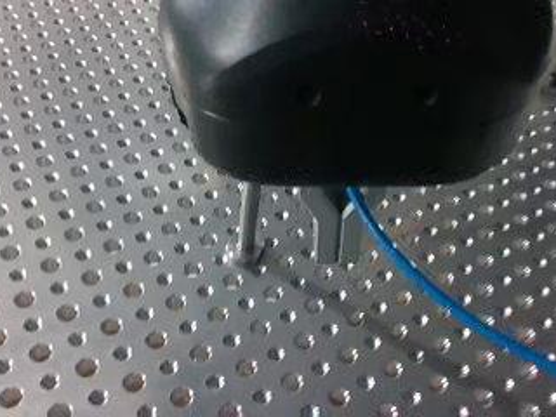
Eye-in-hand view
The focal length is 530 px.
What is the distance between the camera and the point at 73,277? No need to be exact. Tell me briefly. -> Looks like 24 centimetres.
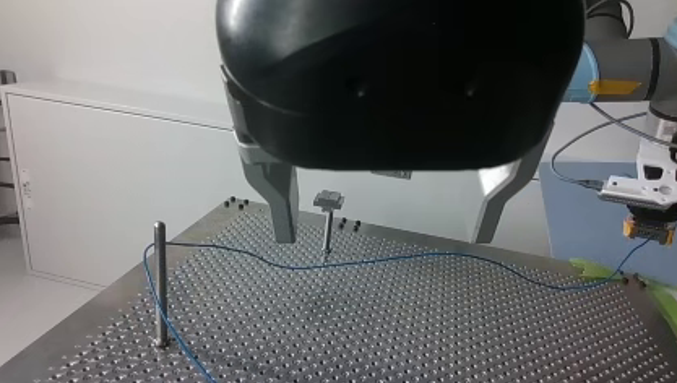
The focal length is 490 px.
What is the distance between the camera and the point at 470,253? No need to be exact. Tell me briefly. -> Looks like 92 centimetres.
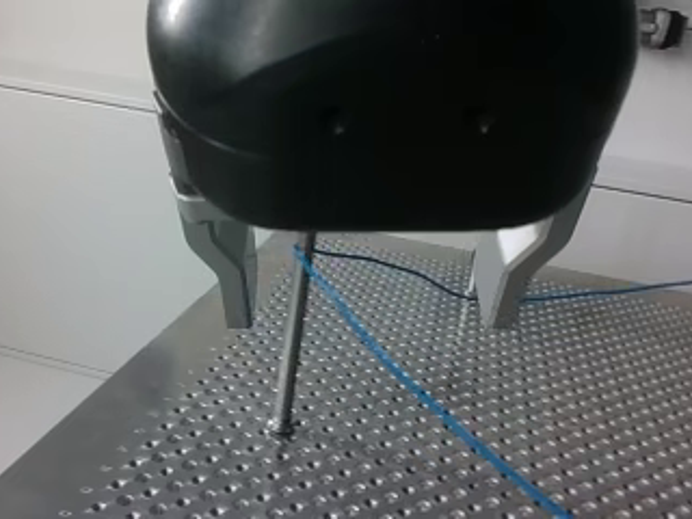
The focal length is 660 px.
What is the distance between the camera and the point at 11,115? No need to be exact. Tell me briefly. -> Looks like 144 centimetres.
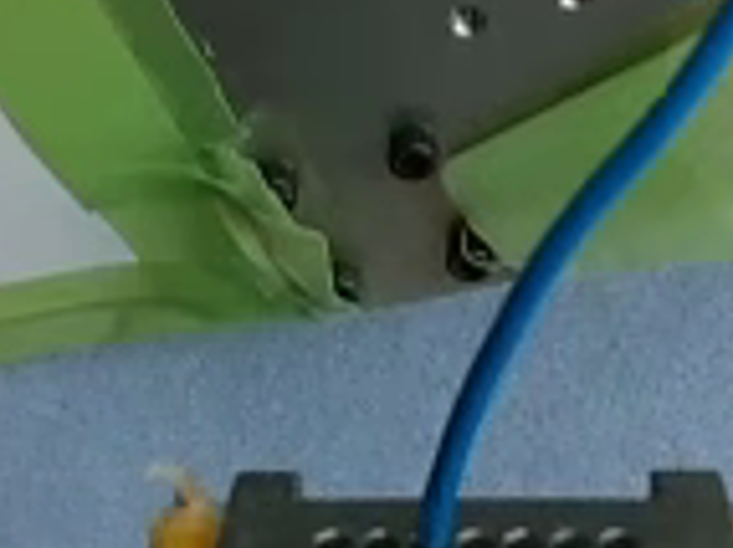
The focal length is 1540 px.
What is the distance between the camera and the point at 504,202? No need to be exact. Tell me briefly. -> Looks like 31 centimetres.
